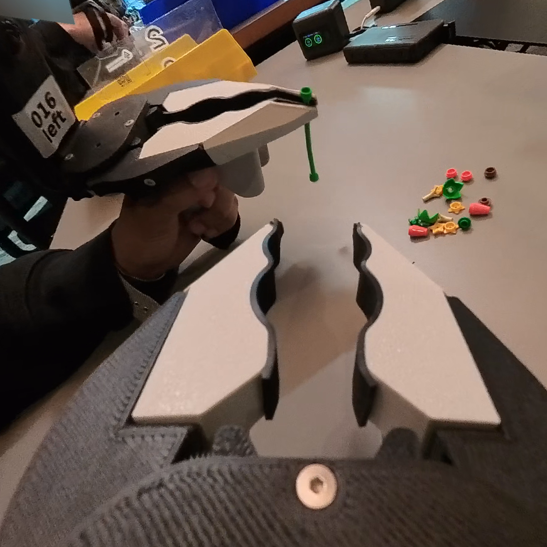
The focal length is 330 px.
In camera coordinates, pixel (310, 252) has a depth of 252 mm.
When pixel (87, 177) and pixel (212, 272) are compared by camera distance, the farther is pixel (87, 177).
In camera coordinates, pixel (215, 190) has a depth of 243 mm.
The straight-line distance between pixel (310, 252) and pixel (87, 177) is 147 mm.
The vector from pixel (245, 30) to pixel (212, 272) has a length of 721 mm.
